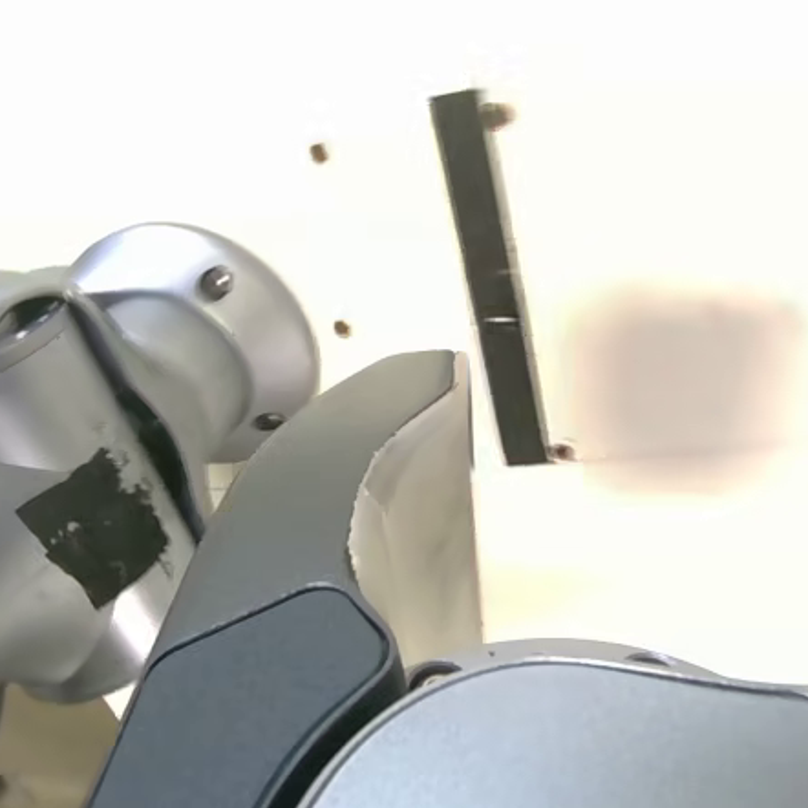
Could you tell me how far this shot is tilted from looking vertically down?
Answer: 33 degrees
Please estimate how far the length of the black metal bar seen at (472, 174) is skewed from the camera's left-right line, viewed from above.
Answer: 76 degrees
